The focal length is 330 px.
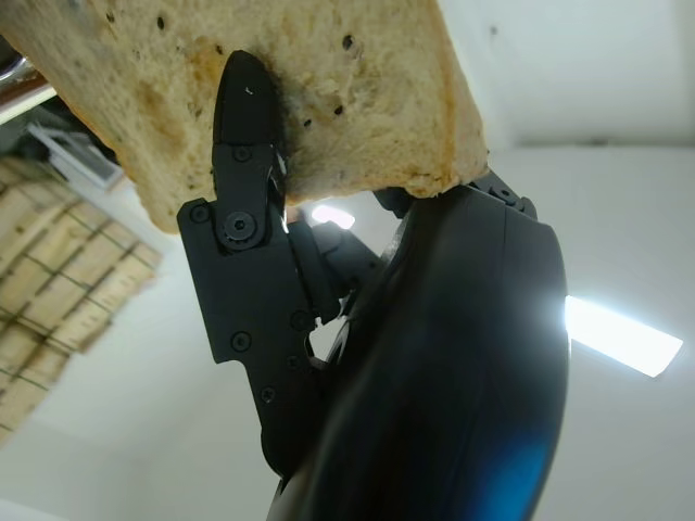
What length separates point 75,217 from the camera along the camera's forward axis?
2493 mm

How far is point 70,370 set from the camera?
2.814 m

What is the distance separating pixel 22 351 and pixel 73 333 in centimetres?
38.4

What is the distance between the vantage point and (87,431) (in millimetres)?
2998

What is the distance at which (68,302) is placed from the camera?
105.44 inches

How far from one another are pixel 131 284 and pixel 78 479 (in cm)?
193.0

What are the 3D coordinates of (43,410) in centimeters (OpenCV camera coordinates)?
(-257.5, 134.9, 279.5)

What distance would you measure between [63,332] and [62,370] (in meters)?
0.358

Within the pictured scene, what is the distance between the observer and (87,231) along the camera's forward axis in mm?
2555

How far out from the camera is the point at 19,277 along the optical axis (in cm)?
248.6

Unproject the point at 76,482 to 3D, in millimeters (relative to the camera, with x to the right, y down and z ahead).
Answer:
(-2413, 2081, 2929)

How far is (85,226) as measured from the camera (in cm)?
253.8

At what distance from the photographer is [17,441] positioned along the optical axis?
2.669m

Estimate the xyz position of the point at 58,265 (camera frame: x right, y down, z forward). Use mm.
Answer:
(-2213, 69, 2558)

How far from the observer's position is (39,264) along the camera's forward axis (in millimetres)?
2511
